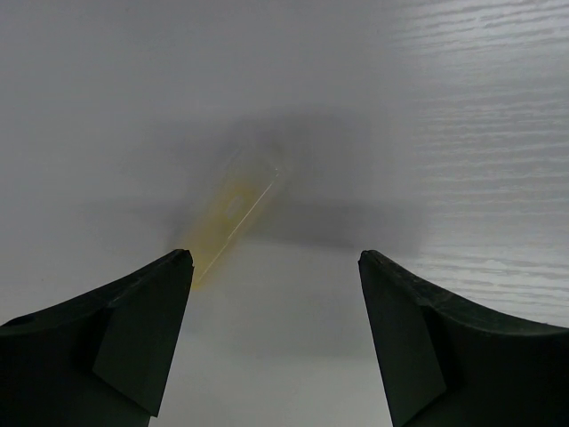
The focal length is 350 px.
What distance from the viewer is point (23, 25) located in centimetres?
16.6

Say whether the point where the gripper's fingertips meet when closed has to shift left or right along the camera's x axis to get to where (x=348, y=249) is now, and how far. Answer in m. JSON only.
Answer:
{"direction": "right", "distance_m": 0.035}

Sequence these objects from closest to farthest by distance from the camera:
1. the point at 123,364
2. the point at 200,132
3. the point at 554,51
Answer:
the point at 123,364
the point at 554,51
the point at 200,132

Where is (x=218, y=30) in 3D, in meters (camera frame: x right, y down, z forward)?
(-0.029, -0.080, 0.146)

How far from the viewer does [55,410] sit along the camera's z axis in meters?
0.070

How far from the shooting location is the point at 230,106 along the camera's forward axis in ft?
0.509

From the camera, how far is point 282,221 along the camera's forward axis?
16.7cm

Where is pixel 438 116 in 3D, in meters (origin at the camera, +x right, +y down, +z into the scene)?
(0.060, -0.041, 0.137)

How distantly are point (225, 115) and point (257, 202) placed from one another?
0.042 meters

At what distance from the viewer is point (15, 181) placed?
0.198 metres

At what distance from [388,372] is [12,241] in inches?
9.02

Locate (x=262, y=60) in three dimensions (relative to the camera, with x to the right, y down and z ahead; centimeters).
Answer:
(-1.0, -6.7, 14.6)

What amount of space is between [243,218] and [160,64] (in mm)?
80

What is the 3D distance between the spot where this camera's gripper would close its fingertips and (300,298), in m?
0.040

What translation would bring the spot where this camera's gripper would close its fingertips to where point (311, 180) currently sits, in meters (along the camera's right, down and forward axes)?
(0.017, -0.034, 0.008)

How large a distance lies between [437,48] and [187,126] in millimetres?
111

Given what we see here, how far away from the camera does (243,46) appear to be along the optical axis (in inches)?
5.75

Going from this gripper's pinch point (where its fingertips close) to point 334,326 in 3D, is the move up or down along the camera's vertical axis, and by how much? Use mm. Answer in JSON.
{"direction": "down", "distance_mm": 39}

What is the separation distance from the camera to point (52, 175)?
190 mm

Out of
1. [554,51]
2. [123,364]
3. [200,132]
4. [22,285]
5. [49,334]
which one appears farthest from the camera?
[22,285]

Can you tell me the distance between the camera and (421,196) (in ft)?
0.487

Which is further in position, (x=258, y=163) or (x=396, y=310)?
(x=258, y=163)

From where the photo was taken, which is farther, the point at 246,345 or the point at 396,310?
the point at 246,345

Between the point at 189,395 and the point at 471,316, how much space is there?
0.198m

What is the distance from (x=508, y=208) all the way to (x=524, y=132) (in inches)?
1.20

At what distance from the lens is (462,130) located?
137 mm
